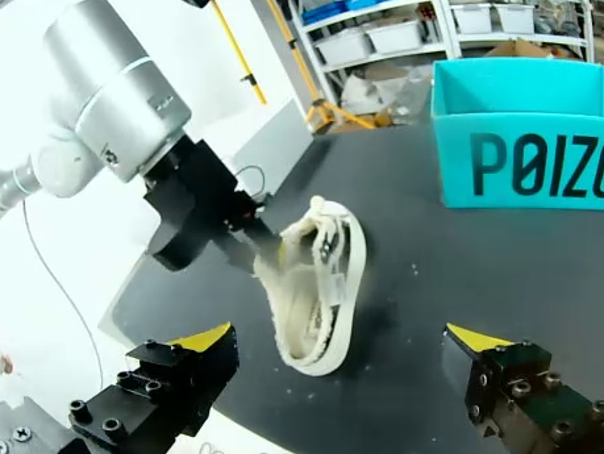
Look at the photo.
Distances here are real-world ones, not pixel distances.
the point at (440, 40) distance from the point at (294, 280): 7.3 ft
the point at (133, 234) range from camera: 4.6 ft
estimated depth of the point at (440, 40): 5.2 ft
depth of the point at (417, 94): 5.5 ft
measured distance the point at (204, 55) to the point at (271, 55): 2.0 ft
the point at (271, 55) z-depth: 6.6 ft
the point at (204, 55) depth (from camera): 5.4 ft
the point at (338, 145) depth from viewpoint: 2.2 ft
